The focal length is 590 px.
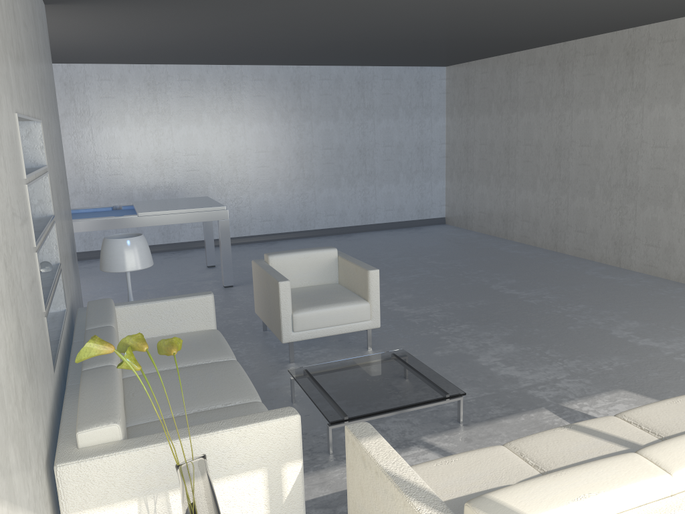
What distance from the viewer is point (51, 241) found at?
3.06 meters

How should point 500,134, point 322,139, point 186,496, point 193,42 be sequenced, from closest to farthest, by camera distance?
point 186,496
point 193,42
point 500,134
point 322,139

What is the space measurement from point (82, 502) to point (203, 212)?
4.32 meters

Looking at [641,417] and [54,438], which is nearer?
[54,438]

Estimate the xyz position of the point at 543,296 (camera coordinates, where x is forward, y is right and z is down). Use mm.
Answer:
(5520, 1870, 370)

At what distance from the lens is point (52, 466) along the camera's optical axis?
201 cm

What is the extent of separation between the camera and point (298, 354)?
4294mm

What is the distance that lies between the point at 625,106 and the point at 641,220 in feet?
3.98

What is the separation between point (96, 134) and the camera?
302 inches

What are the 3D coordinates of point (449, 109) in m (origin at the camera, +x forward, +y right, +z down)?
(9.37, 1.69, -2.33)

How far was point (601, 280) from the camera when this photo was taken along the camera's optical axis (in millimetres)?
6037

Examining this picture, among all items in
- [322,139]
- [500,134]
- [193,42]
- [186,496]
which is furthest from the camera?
[322,139]

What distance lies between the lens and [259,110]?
838 centimetres

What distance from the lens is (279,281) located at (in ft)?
13.1

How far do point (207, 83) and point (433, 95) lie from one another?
351 cm

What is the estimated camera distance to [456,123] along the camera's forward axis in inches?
363

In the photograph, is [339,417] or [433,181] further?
[433,181]

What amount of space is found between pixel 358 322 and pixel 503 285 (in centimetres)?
227

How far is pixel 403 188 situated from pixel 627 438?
24.2 ft

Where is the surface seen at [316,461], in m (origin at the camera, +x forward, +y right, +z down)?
(2.89, -0.13, 1.00)

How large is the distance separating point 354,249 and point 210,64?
316 cm

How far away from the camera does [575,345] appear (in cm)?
430

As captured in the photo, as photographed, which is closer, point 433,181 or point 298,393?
point 298,393
